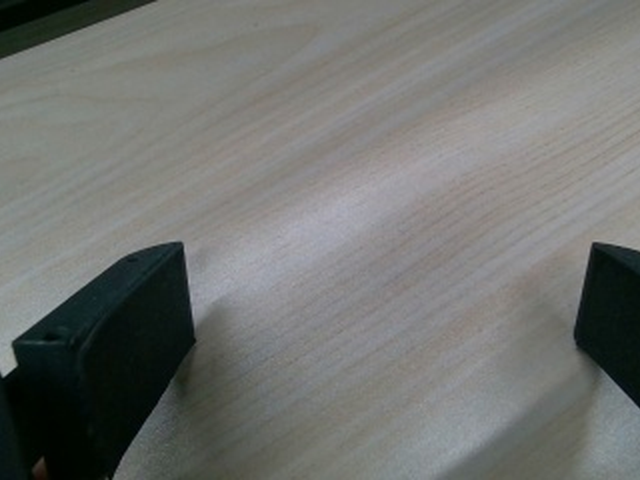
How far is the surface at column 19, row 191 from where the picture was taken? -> 0.173m.
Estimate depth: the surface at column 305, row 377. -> 0.129m.
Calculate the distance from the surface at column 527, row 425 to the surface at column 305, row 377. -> 0.065m.
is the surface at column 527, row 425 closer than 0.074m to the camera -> No.
